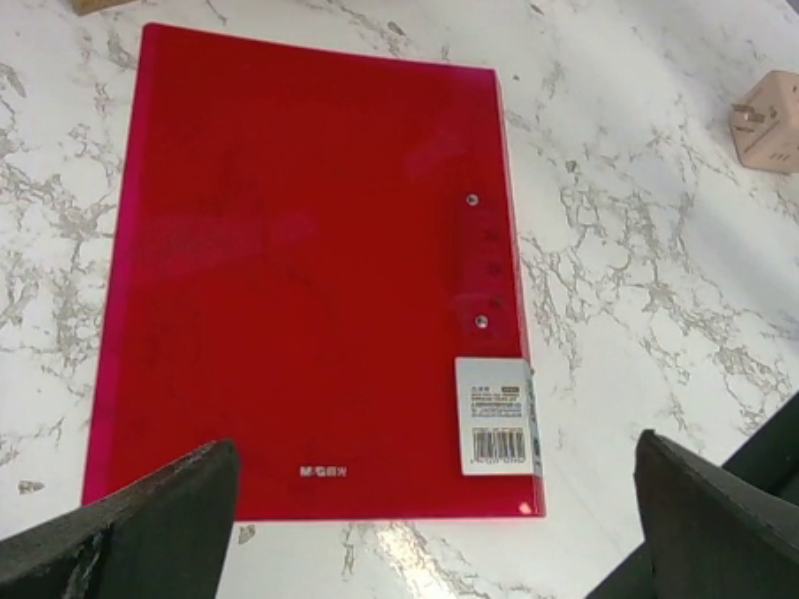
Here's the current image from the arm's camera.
### how wide the red folder at (315, 251) is, in mm? A rough figure will do. Just the number.
238

### distance from camera to the red folder at (315, 251), in mm? A rough figure will do. Just the number.
415

